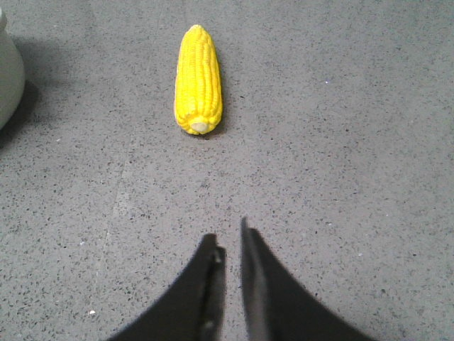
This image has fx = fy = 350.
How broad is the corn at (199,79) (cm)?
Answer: 5.2 cm.
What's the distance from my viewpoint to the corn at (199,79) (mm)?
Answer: 377 mm.
